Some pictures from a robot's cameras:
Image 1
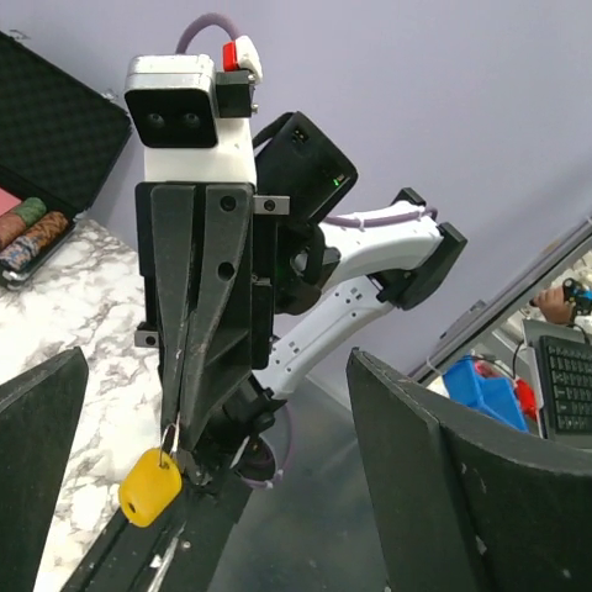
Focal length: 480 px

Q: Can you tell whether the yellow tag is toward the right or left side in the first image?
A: left
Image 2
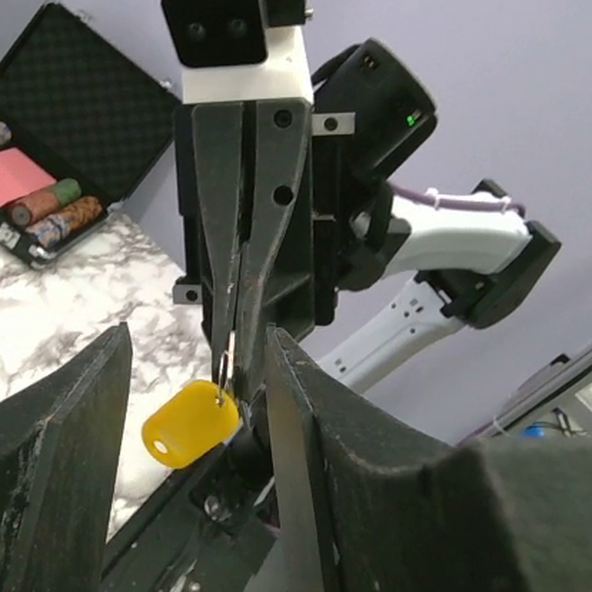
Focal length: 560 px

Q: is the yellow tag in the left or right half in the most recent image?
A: left
